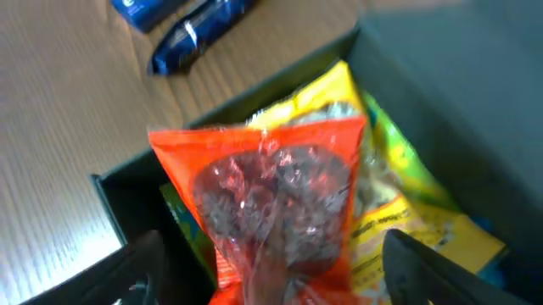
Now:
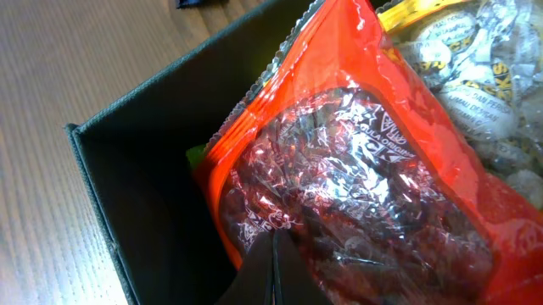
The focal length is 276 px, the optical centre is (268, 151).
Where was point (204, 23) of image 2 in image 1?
[170, 88]
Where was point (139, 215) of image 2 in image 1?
[138, 233]
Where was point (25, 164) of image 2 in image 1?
out of view
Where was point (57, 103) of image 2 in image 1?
[33, 146]
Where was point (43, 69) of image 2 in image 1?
[18, 115]
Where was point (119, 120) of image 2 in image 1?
[126, 171]
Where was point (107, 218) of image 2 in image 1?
[123, 234]
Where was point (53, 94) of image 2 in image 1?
[29, 138]
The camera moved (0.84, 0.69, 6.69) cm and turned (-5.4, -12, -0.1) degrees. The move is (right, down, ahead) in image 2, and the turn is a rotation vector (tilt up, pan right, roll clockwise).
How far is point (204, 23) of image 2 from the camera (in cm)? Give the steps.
In image 1: (170, 88)
Lens distortion: small
Without the rotation = (170, 88) rotated by (5.4, 12, 0.1) degrees = (230, 64)
Disparity in y = 64 - 23 = 41 px
Pixels from centre = 64 - 151 = -87 px
Depth = (focal length · move down - pixels from centre · move ahead) / disparity = (276 · 0.69 - (-87) · 6.69) / 41 = (190.44 - (-582.03)) / 41 = 772.47 / 41 = 18.8 cm
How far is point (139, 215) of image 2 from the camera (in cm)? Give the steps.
In image 1: (138, 233)
Lens distortion: small
Without the rotation = (138, 233) rotated by (5.4, 12, 0.1) degrees = (205, 200)
Disparity in x = 205 - 139 = 66 px
Pixels from centre = 205 - 268 = -63 px
Depth = (focal length · move right - pixels from centre · move ahead) / disparity = (276 · 0.84 - (-63) · 6.69) / 66 = (231.84 - (-421.47)) / 66 = 653.31 / 66 = 9.9 cm
